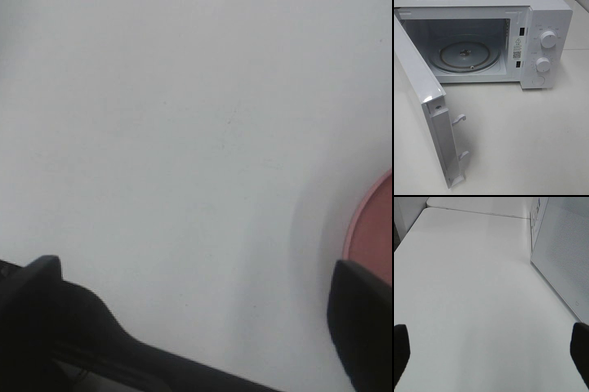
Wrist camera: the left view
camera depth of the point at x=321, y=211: 32.7cm
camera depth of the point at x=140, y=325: 31.9cm
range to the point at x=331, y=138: 33.7cm
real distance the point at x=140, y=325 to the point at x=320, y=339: 13.5cm
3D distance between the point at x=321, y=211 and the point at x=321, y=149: 5.2cm
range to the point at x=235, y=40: 35.7cm
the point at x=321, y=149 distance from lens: 33.6cm
